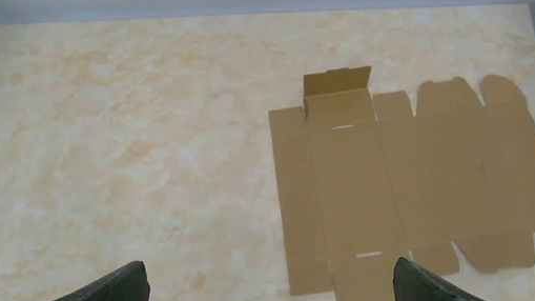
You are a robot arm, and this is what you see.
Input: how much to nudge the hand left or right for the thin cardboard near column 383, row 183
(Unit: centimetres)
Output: Right 12.9 centimetres
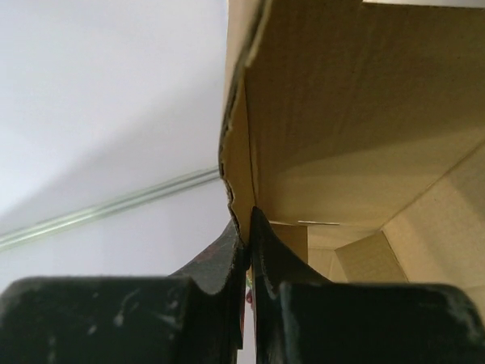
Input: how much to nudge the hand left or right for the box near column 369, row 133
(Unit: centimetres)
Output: Right 4.9 centimetres
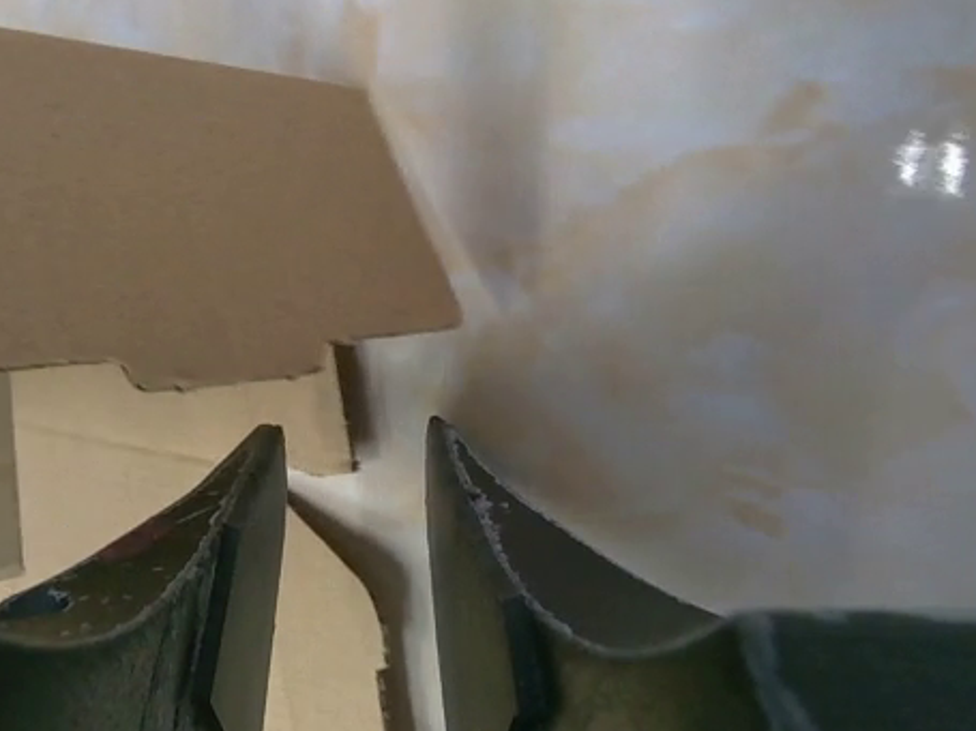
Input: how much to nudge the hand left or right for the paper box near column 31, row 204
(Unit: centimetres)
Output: Left 3.6 centimetres
